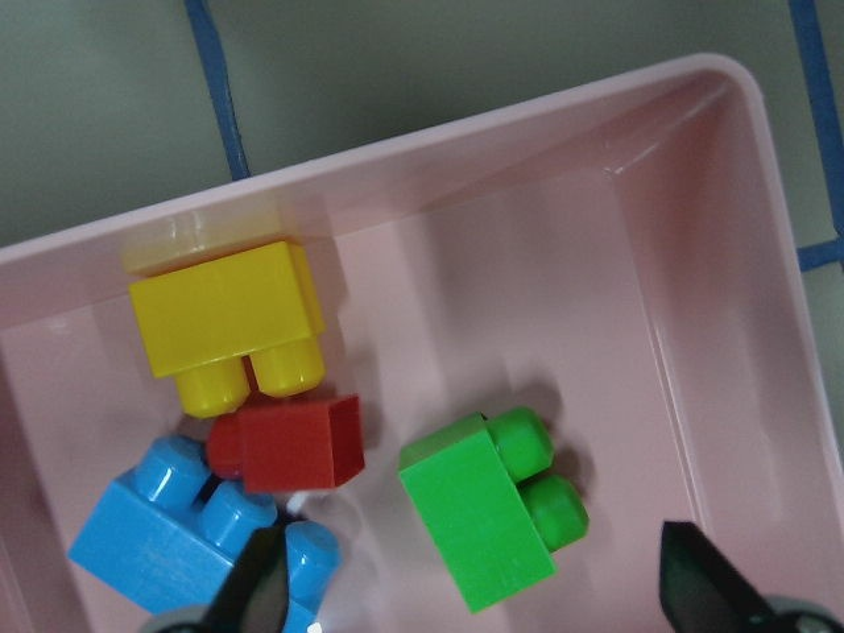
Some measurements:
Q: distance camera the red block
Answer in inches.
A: 9.3
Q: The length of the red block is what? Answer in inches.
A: 2.5
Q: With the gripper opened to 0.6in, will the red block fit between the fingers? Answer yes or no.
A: no
